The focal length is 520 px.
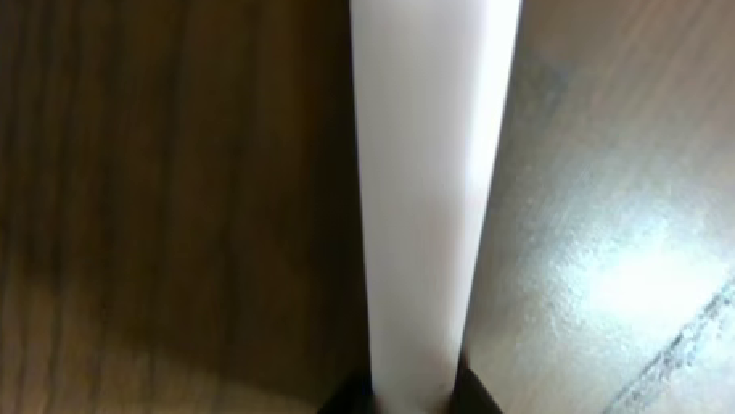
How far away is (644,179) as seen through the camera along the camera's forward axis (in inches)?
2.92

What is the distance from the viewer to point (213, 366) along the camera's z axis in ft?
0.31

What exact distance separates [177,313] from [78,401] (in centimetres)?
3.0

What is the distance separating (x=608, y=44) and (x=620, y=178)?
1.9 centimetres

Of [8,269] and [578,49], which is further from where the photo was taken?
[8,269]

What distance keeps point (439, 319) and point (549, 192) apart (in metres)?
0.03

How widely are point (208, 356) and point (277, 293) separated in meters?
0.02

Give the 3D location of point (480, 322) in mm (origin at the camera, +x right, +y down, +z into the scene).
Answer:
(19, 19, 86)

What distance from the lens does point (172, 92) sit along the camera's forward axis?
78 mm

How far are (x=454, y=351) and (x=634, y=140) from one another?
0.04 metres

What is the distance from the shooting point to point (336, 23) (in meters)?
0.07

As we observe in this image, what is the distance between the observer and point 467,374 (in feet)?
0.29

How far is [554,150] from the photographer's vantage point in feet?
0.24

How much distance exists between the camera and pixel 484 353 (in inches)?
3.45

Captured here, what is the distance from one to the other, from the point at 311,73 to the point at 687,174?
0.06m

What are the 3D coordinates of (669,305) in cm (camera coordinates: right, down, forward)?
(4.9, 1.6, 8.1)

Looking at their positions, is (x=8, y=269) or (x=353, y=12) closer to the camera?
(x=353, y=12)

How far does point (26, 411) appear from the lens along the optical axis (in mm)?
103

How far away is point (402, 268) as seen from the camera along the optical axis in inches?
3.20

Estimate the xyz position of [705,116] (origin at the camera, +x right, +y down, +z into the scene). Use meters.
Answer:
(0.048, -0.013, 0.070)
